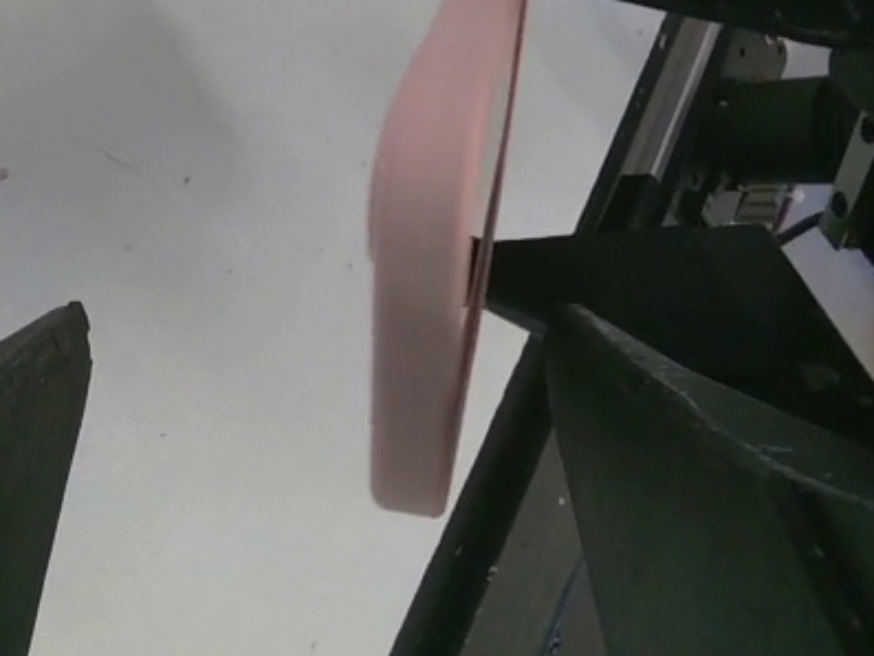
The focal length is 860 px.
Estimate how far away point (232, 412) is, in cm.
30.2
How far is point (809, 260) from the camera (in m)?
0.582
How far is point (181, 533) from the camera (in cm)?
29.0
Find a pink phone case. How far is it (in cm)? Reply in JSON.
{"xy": [452, 108], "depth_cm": 10.7}
